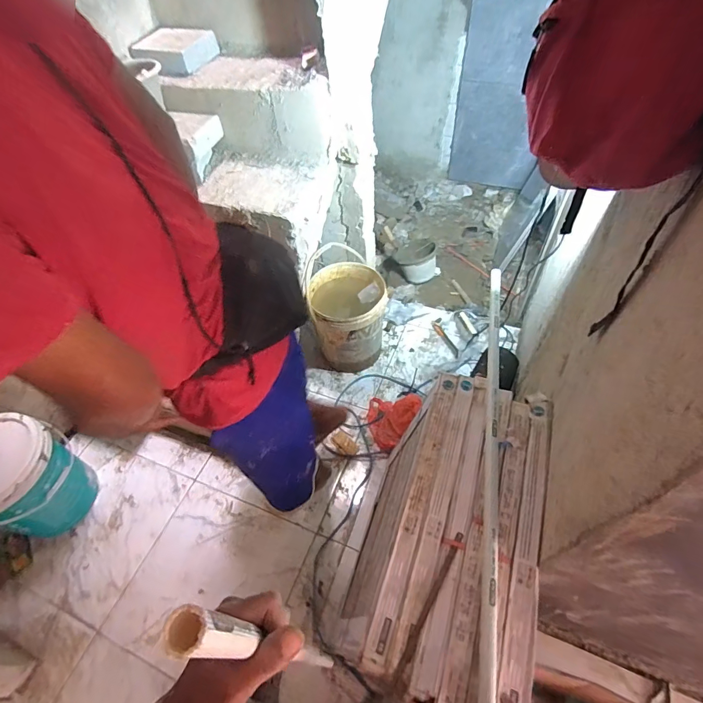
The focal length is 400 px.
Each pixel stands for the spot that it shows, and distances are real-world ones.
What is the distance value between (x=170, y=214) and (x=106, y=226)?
0.089 meters

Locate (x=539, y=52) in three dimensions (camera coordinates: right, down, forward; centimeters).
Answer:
(24.6, -39.0, 52.5)

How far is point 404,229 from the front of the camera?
2646mm

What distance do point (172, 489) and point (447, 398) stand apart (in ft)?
3.696

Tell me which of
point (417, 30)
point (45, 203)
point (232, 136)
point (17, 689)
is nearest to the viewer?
point (45, 203)

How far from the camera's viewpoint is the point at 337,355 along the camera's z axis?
1639mm

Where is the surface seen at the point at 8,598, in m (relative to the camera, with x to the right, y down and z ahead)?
(-1.123, 0.809, 1.317)

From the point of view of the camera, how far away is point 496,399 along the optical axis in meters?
0.917

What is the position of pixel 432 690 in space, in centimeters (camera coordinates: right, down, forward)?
(12.9, 53.4, 63.4)

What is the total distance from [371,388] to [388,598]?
3.409 ft

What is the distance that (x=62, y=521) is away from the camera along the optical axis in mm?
1389

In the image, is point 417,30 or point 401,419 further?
point 417,30

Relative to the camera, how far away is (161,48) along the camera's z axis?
1.510 m

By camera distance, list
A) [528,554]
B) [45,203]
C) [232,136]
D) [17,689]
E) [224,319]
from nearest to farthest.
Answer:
[45,203]
[224,319]
[528,554]
[17,689]
[232,136]

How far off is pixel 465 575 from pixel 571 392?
403 millimetres

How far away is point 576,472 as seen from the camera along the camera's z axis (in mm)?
643

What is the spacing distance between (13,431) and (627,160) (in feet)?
5.489

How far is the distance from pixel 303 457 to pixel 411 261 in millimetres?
1487

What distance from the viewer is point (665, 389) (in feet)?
1.454

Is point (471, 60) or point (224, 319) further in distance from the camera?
point (471, 60)

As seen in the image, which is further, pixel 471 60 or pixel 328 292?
pixel 471 60

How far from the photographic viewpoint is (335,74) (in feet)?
4.323

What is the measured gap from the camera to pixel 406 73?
8.044 feet
